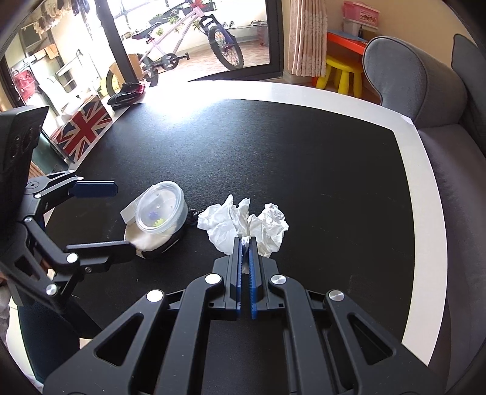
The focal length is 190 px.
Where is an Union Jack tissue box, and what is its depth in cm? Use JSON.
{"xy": [91, 118], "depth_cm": 33.1}
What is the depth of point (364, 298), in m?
0.137
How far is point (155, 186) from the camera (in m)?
0.192
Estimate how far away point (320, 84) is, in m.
1.070
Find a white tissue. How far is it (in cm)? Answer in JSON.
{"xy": [227, 221], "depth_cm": 14.3}
